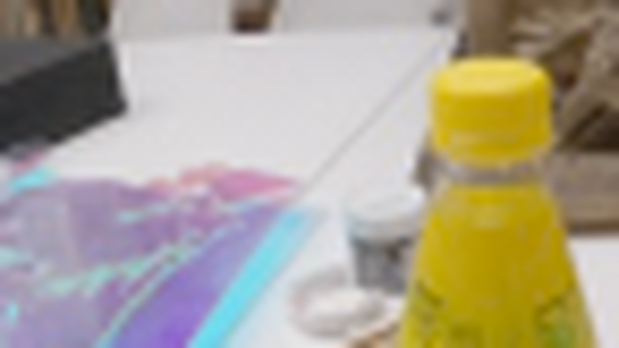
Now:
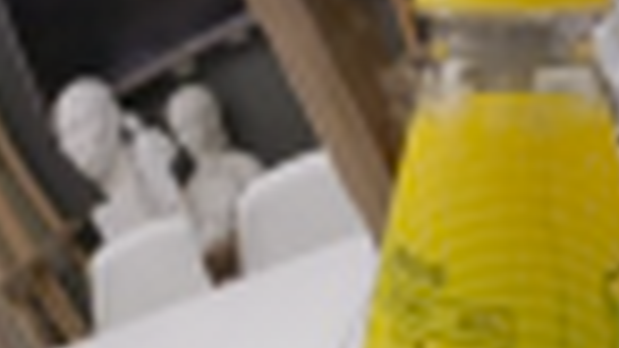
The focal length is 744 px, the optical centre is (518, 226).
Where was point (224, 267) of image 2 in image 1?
[252, 22]
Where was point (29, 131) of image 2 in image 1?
out of view
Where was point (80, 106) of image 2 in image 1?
out of view
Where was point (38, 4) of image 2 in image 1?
out of view
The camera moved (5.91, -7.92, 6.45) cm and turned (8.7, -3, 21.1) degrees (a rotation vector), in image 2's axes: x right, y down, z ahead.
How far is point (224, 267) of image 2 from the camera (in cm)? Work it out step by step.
In image 1: (252, 22)
Lens distortion: too large to triangulate
Depth by eye ~ 181.2 cm
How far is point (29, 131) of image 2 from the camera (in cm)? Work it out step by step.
In image 1: out of view, so can't triangulate
Depth by eye ~ 253.1 cm
